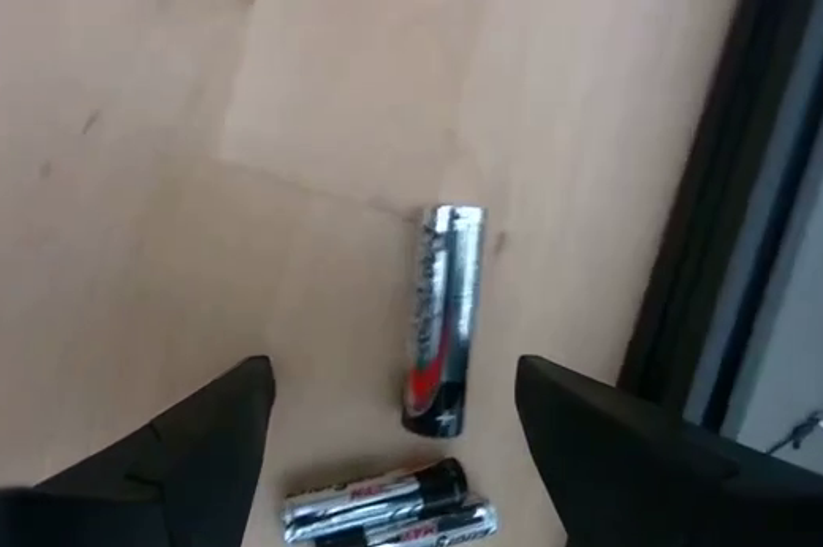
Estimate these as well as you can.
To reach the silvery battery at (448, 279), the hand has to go right.
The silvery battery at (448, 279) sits 100mm from the camera.
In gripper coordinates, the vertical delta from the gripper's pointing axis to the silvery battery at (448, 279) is 22mm up.
